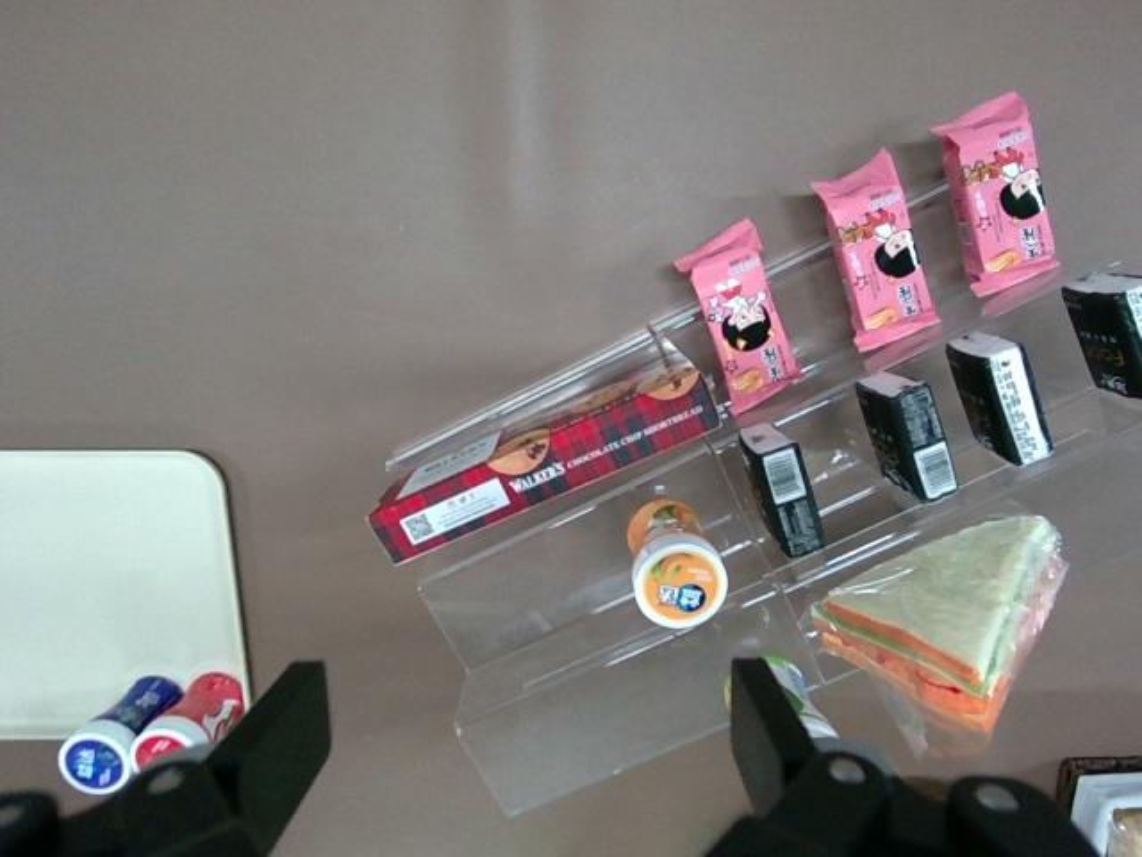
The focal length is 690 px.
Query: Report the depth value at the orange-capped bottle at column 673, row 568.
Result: Roughly 15.7 in from the viewpoint.
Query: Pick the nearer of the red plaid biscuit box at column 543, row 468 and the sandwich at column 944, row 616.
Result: The sandwich.
